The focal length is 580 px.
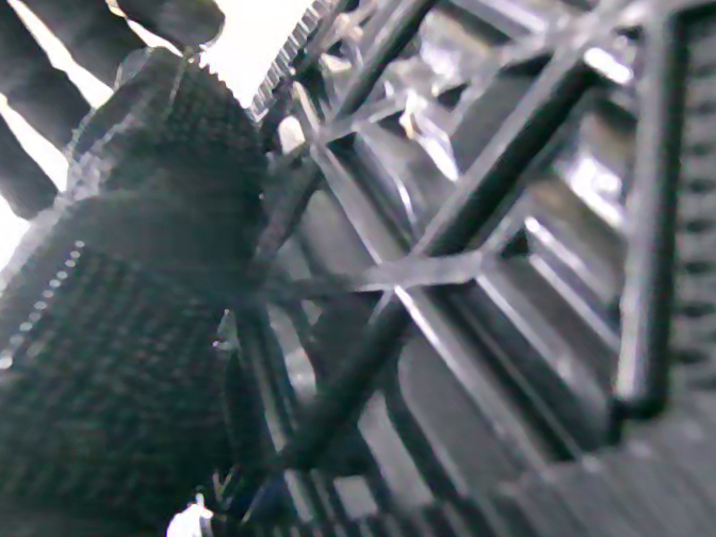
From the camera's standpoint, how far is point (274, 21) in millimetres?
697

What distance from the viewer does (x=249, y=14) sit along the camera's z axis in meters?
0.70

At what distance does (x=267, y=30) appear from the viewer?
0.69 meters

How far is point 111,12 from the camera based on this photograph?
224 mm

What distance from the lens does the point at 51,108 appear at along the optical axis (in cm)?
22.3

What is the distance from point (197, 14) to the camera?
21.2 cm
